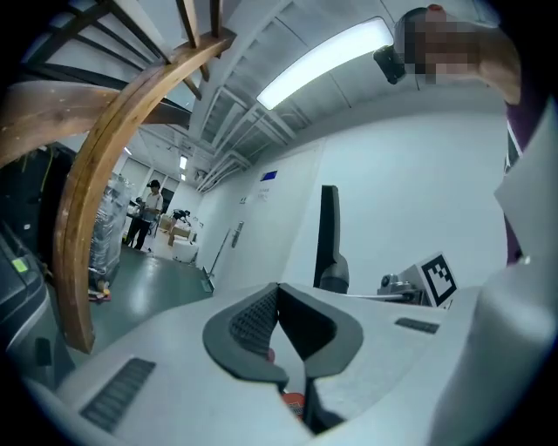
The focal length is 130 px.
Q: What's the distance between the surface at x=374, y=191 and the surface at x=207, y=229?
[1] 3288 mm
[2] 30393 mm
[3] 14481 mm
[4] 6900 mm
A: [1] 3288 mm
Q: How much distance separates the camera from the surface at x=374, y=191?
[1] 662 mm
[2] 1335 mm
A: [1] 662 mm
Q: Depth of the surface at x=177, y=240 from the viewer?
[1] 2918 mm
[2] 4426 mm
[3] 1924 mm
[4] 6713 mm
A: [1] 2918 mm
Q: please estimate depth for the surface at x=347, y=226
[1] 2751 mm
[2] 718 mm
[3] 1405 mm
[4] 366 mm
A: [2] 718 mm
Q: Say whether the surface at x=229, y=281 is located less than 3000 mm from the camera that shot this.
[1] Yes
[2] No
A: [1] Yes
